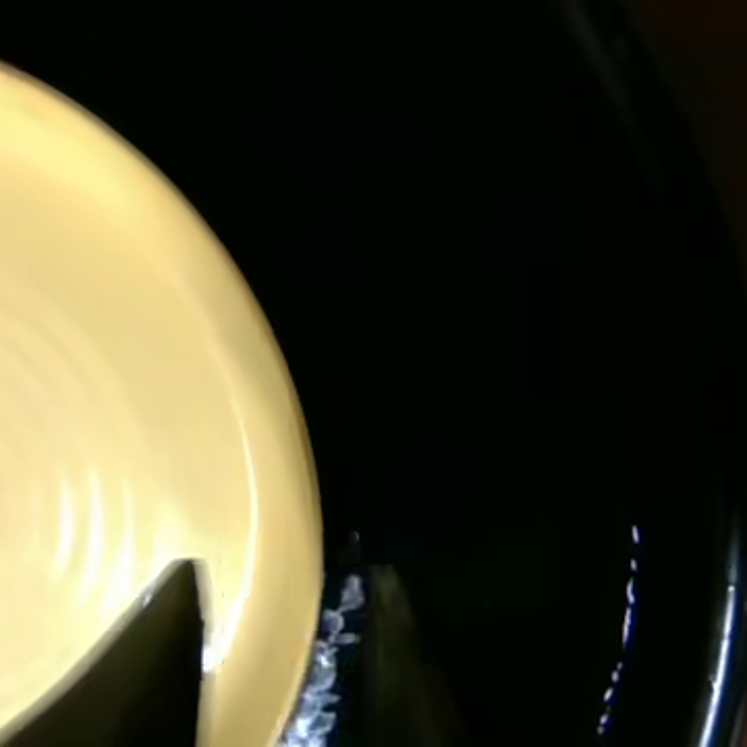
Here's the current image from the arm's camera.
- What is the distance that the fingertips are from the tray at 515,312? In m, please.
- around 0.08 m
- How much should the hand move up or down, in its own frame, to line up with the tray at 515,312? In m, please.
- up 0.03 m
